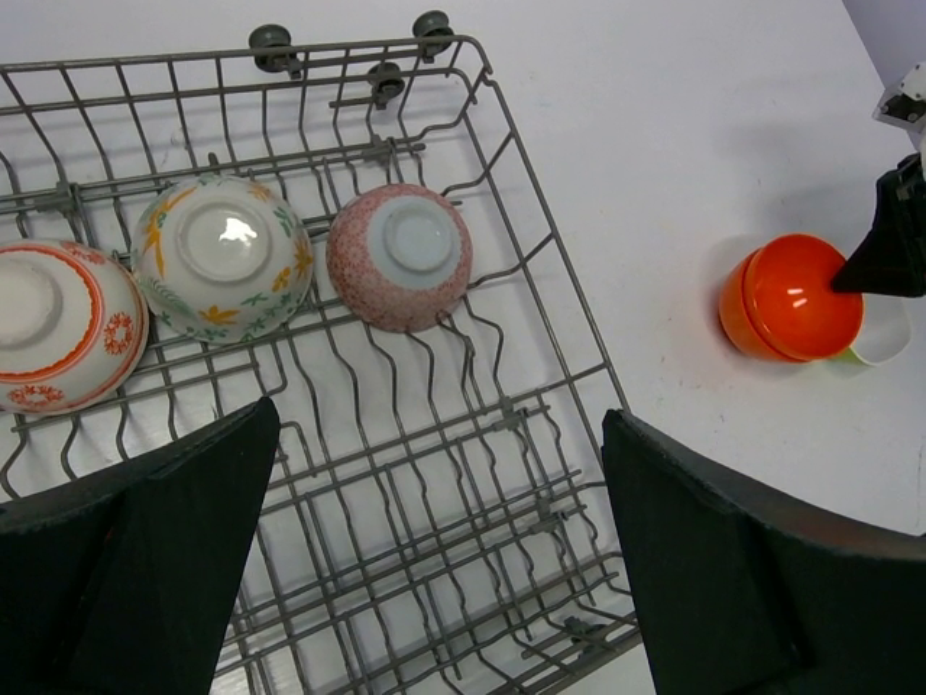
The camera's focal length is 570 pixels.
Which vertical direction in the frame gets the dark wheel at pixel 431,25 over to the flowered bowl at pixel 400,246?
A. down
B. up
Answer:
A. down
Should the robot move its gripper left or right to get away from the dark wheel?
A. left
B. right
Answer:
B. right
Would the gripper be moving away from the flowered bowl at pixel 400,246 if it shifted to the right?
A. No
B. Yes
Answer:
B. Yes
